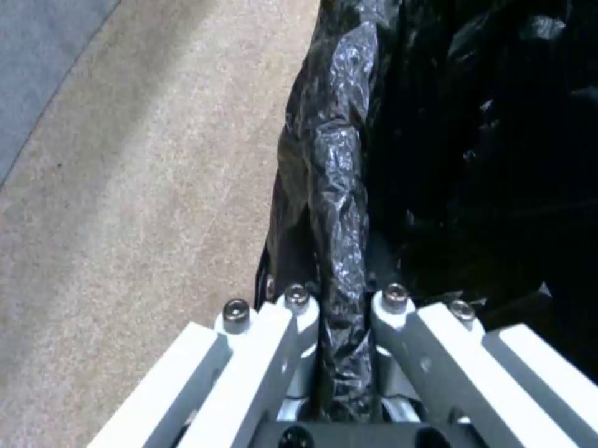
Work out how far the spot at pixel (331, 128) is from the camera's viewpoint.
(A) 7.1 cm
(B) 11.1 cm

B

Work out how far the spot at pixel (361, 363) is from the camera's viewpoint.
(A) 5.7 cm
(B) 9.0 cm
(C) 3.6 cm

B

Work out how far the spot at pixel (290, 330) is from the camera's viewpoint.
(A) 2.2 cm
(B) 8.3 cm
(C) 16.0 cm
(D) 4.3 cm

B

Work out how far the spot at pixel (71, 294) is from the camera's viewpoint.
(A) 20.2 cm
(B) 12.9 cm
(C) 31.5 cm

C

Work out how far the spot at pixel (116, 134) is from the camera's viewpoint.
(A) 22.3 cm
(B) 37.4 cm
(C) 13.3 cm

B

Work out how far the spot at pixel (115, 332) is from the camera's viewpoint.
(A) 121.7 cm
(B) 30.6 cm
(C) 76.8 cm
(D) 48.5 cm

B

